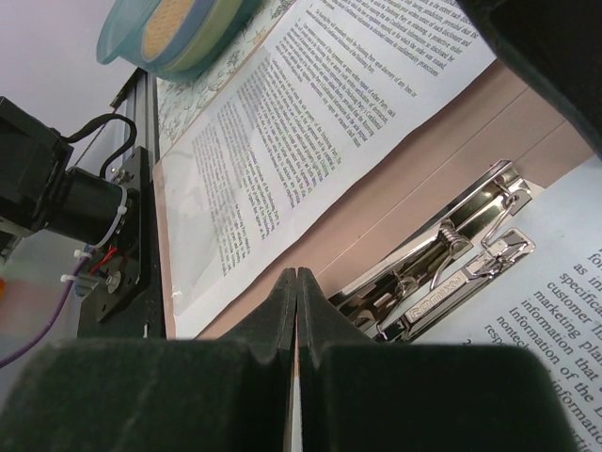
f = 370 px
Which one's further back, the spot at pixel column 359, row 117 or the spot at pixel column 277, row 153?
Answer:
The spot at pixel column 277, row 153.
Quick one: depth of the spot at pixel column 559, row 158? In cm, please.
Answer:
12 centimeters.
Where along the depth axis is the spot at pixel column 217, row 86, counting from the camera? In cm, please.
Answer:
34 centimeters.
Looking at this photo, would you say the spot at pixel column 243, row 142 is nearer to the camera than the spot at pixel column 483, row 178? Return a boolean.
Answer:
False
What's the camera's distance to the spot at pixel column 504, row 187? In cm, please.
Answer:
13 centimeters.
I need the actual distance from the spot at pixel column 217, row 86 to the spot at pixel column 277, row 153, not the on-screen one. In cm, please.
Answer:
15 centimeters.
What's the distance between the spot at pixel column 483, row 178 and the spot at pixel column 504, row 187? In cm, please.
Answer:
1 centimeter.
